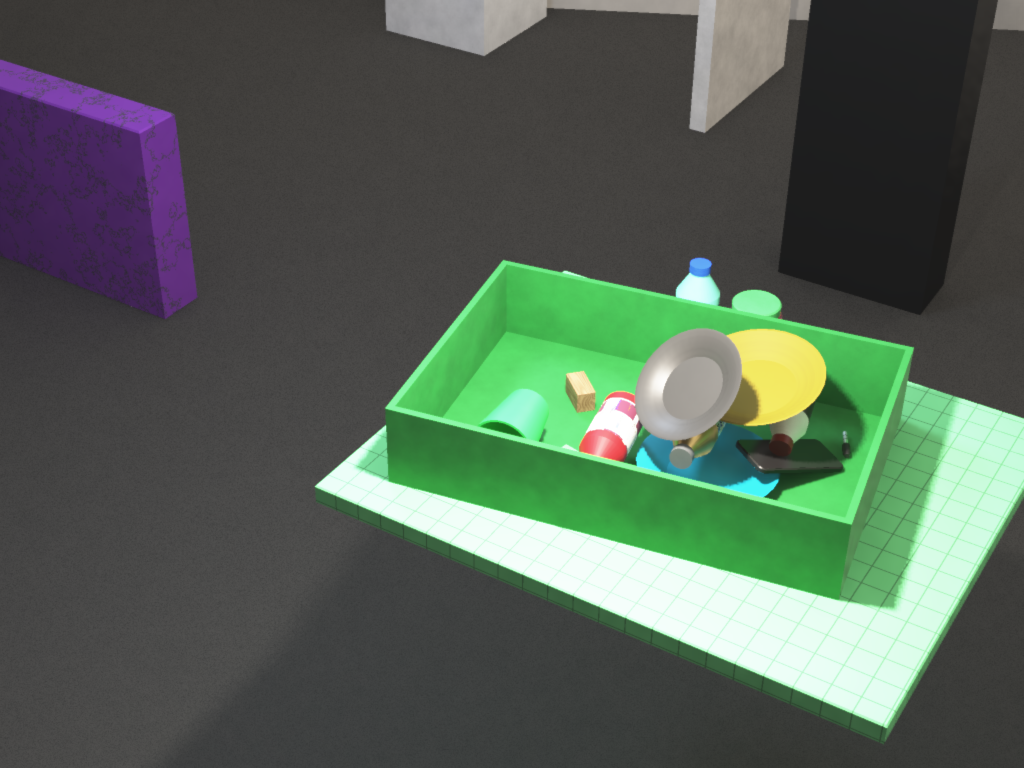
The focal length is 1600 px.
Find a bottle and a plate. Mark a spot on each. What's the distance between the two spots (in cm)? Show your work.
Bottle: pixel (613, 428), depth ≈ 205.6 cm
Plate: pixel (774, 377), depth ≈ 212.7 cm
Difference in the image plane ≈ 22.8 cm
Depth difference = 212.7 - 205.6 = 7.1 cm
Total distance = √(difference in the image plane² + depth difference²) = √(22.8² + 7.1²) = 23.9 cm
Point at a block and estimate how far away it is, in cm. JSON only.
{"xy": [580, 392], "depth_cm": 221.9}
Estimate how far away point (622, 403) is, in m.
2.096
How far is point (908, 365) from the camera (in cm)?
214.3
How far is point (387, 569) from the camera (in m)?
3.067
